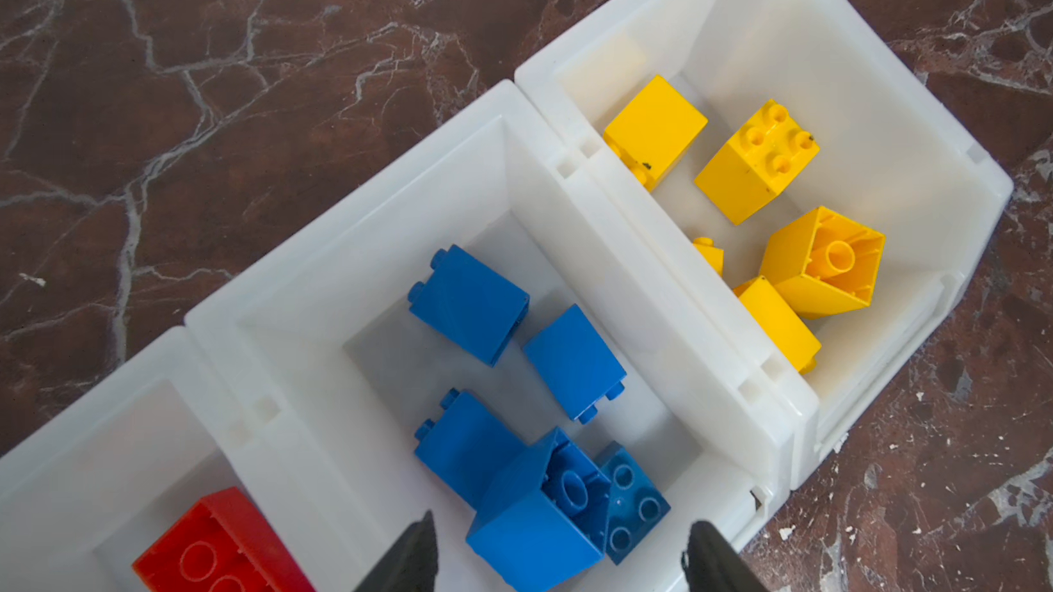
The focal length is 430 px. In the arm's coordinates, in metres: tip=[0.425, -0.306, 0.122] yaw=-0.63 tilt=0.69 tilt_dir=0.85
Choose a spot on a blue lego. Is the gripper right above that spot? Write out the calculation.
Blue lego: pixel (468, 300)
Spot straight below the gripper: (545, 492)
Error right in the picture ≈ -0.032 m
Error up in the picture ≈ 0.067 m
Picture right, in the arm's axes = (cos(yaw), sin(yaw)) = (cos(-0.63), sin(-0.63)) = (0.808, -0.589)
Picture up, in the arm's axes = (-sin(yaw), cos(yaw)) = (0.589, 0.808)
Move = error right × picture right + error up × picture up = -0.032 × (0.808, -0.589) + 0.067 × (0.589, 0.808) = (0.014, 0.073) m
Goal = tip + move = (0.425, -0.306) + (0.014, 0.073) = (0.439, -0.233) m
Distance to move = √(0.014² + 0.073²) = 0.074 m
Lined up (within 0.02 m)? 0.074 ≥ 0.02, so no
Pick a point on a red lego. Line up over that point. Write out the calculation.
Red lego: pixel (220, 569)
Spot straight below the gripper: (545, 492)
Error right in the picture ≈ -0.122 m
Error up in the picture ≈ -0.028 m
Picture right, in the arm's axes = (cos(yaw), sin(yaw)) = (cos(-0.63), sin(-0.63)) = (0.808, -0.589)
Picture up, in the arm's axes = (-sin(yaw), cos(yaw)) = (0.589, 0.808)
Move = error right × picture right + error up × picture up = -0.122 × (0.808, -0.589) + (-0.028) × (0.589, 0.808) = (-0.115, 0.049) m
Goal = tip + move = (0.425, -0.306) + (-0.115, 0.049) = (0.310, -0.257) m
Distance to move = √((-0.115)² + 0.049²) = 0.125 m
Already lined up (within 0.02 m)? 0.125 ≥ 0.02, so no
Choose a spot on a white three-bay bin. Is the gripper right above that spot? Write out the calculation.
White three-bay bin: pixel (280, 399)
Spot straight below the gripper: (545, 492)
Error right in the picture ≈ -0.077 m
Error up in the picture ≈ 0.031 m
Picture right, in the arm's axes = (cos(yaw), sin(yaw)) = (cos(-0.63), sin(-0.63)) = (0.808, -0.589)
Picture up, in the arm's axes = (-sin(yaw), cos(yaw)) = (0.589, 0.808)
Move = error right × picture right + error up × picture up = -0.077 × (0.808, -0.589) + 0.031 × (0.589, 0.808) = (-0.044, 0.070) m
Goal = tip + move = (0.425, -0.306) + (-0.044, 0.070) = (0.381, -0.236) m
Distance to move = √((-0.044)² + 0.070²) = 0.083 m
Lined up (within 0.02 m)? 0.083 ≥ 0.02, so no
